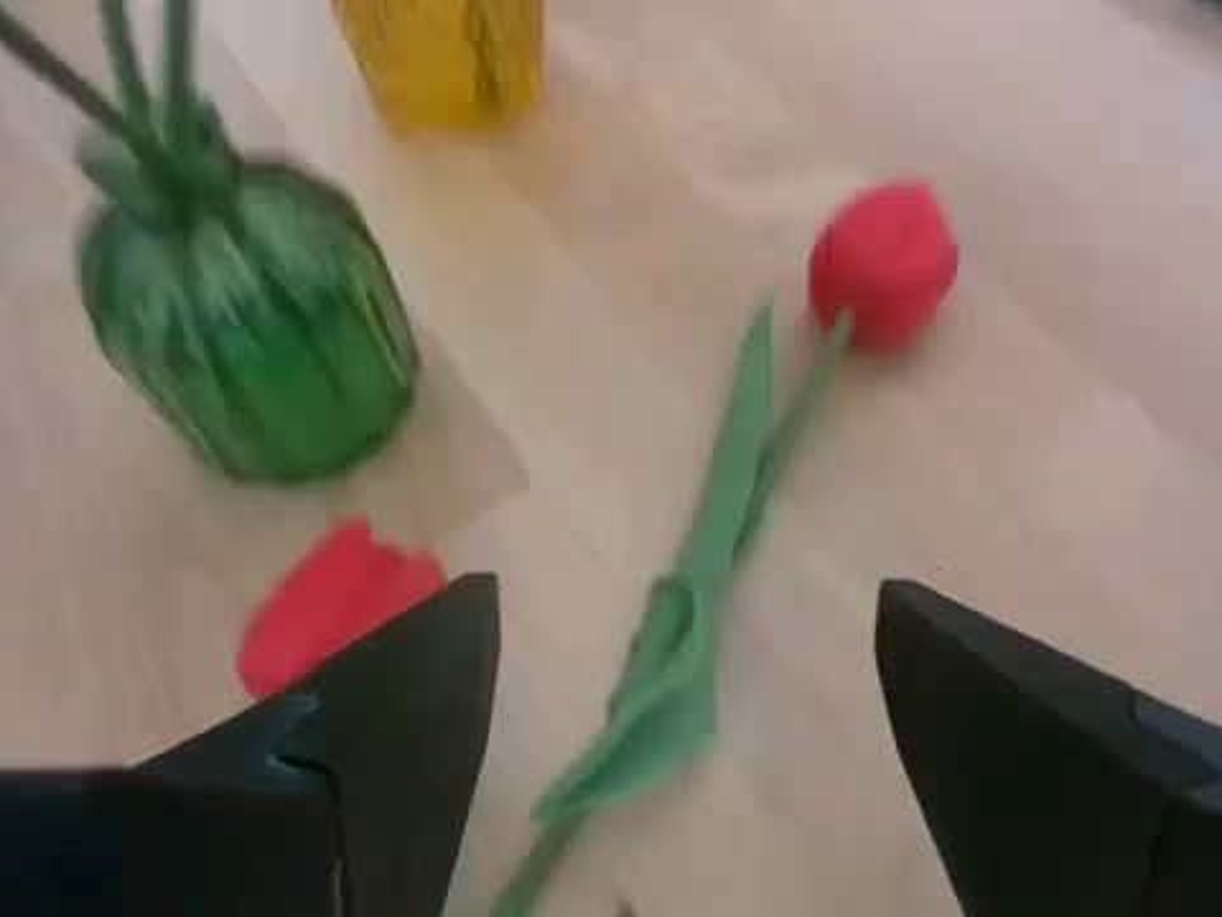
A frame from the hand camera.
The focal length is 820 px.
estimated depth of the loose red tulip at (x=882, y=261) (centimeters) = 19.6
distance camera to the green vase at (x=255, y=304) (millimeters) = 160
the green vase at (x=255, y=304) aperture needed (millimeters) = 60
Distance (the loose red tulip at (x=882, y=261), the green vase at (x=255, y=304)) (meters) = 0.140
